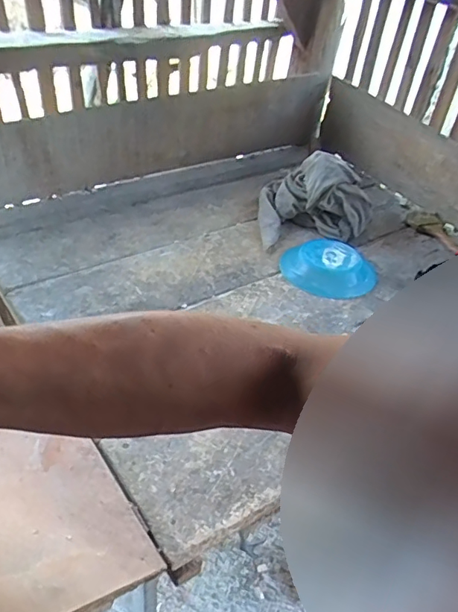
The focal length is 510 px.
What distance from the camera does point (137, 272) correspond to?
2.800ft

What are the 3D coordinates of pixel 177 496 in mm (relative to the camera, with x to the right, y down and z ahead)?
(-55, 204, 538)

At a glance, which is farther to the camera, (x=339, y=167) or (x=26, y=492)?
(x=339, y=167)

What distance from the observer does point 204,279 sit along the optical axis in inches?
33.71

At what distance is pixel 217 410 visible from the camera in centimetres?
31.4

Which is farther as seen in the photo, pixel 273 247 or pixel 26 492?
pixel 273 247

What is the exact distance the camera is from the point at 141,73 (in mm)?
1060

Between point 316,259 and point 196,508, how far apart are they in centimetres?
48.7

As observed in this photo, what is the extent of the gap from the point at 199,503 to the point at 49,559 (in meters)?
0.157

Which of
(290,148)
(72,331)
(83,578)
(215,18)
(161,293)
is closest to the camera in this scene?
(72,331)

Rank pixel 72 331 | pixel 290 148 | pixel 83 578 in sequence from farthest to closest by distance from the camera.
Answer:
pixel 290 148 > pixel 83 578 > pixel 72 331

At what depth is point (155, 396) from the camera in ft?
0.944

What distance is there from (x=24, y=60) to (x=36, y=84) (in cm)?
5.3

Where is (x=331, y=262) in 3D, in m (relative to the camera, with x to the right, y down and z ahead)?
(0.175, -0.073, 0.869)

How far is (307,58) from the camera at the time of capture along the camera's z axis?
3.844 ft

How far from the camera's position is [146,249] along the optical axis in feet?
2.991

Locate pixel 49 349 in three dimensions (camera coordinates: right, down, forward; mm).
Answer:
(-98, 24, 274)

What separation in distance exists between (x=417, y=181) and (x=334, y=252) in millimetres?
333

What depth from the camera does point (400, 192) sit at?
3.681 ft

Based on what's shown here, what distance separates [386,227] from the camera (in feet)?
3.407

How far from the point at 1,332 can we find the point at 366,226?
838mm

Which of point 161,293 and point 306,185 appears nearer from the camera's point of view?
point 161,293

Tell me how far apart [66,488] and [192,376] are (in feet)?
1.058
